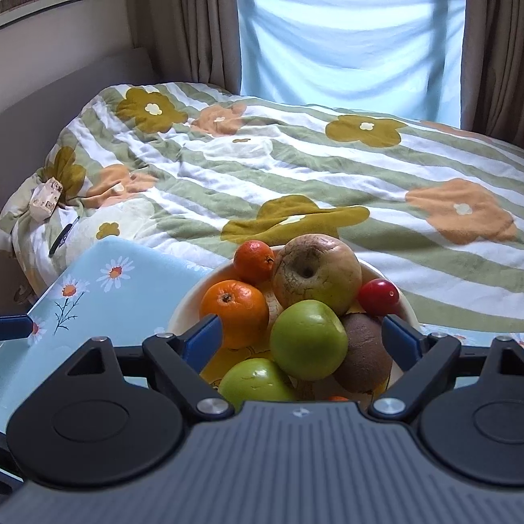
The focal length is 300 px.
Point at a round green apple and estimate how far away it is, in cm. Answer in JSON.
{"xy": [308, 339], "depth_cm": 15.2}
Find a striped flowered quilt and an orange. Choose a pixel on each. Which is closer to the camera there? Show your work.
Striped flowered quilt: at (187, 171), depth ≈ 84.9 cm
Orange: at (241, 308), depth ≈ 21.9 cm
Comparison: 21.9 < 84.9
Closer to the camera: orange
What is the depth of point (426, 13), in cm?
91.8
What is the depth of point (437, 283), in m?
0.499
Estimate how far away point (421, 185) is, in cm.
72.3
